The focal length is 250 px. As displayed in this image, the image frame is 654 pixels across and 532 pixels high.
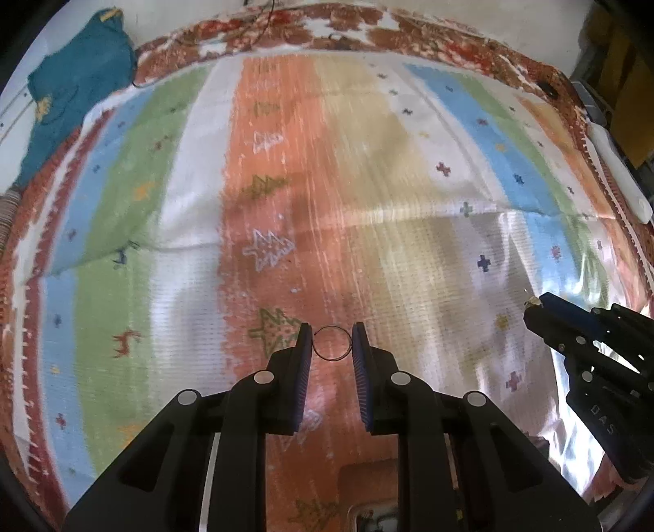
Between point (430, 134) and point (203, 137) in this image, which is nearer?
point (203, 137)

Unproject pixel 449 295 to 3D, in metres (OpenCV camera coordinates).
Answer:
(0.098, 0.021, 0.193)

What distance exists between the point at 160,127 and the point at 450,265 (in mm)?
400

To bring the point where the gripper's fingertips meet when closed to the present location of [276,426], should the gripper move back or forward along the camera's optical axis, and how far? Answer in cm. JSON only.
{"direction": "back", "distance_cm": 7.0}

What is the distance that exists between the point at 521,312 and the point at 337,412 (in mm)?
189

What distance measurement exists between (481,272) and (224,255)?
22.5 centimetres

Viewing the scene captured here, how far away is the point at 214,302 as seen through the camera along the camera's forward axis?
0.177m

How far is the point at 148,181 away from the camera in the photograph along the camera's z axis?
0.213 metres

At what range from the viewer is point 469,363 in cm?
17.3

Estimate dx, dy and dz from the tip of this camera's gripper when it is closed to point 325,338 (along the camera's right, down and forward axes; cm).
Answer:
(-0.4, 1.4, 4.6)

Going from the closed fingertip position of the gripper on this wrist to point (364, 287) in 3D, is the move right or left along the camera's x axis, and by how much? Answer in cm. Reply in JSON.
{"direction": "right", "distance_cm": 2.6}

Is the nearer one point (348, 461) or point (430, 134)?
point (348, 461)

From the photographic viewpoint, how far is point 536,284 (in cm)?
20.0

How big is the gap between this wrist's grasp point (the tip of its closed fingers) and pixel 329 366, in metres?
0.051

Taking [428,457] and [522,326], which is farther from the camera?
[522,326]

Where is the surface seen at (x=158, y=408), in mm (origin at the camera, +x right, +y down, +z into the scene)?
(-133, 106, 137)

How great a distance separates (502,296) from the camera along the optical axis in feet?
0.634

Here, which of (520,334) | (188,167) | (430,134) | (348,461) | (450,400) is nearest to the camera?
(450,400)

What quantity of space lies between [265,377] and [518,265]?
252 millimetres

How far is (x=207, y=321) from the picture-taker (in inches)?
6.70

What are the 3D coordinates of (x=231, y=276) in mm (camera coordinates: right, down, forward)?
(-78, 5, 187)

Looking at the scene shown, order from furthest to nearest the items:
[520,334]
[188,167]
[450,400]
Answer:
1. [188,167]
2. [520,334]
3. [450,400]

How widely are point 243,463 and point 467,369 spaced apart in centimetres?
18.8

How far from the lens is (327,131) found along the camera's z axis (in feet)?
0.833

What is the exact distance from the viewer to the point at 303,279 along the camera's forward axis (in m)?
0.192

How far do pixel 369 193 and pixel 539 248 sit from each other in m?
0.211

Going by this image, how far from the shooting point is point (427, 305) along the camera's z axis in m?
0.189
